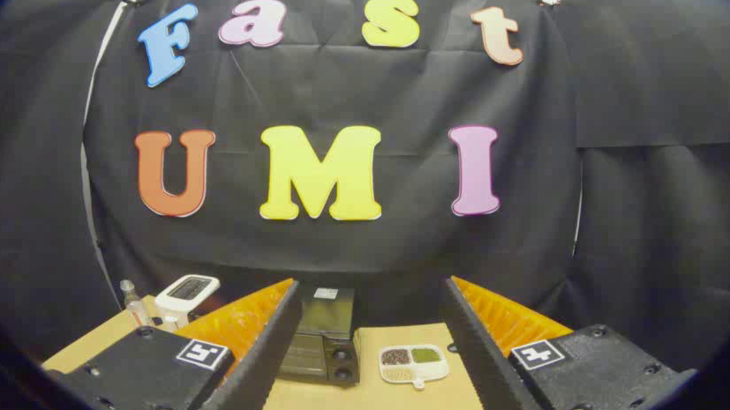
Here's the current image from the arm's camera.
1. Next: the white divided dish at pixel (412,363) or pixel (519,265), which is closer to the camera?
white divided dish at pixel (412,363)
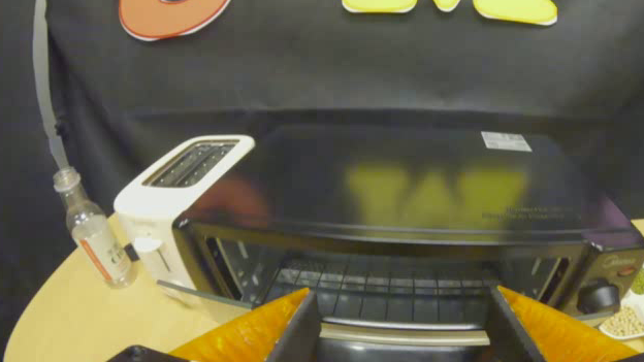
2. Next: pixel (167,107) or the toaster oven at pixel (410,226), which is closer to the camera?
toaster oven at pixel (410,226)
